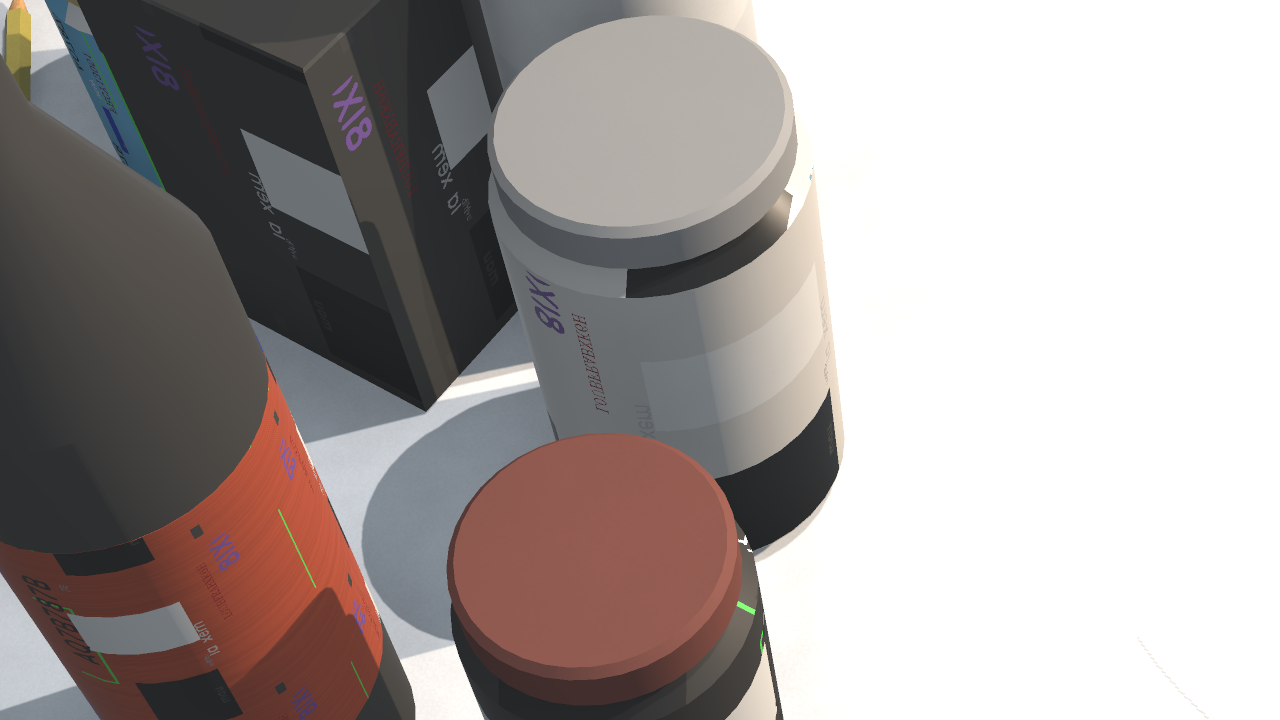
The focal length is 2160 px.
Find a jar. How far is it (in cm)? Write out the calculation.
Position in the image: (608, 590)
Opposite edges: (447, 576), (757, 576)
Span in the image = 757 - 447 = 310 px
Actual span ≈ 7.1 cm
Depth = focal length * actual span / span in the image = 2160 * 7.1 / 310 = 49.5 cm
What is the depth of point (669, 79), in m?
0.538
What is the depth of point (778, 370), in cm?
56.0
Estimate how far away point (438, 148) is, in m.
0.616
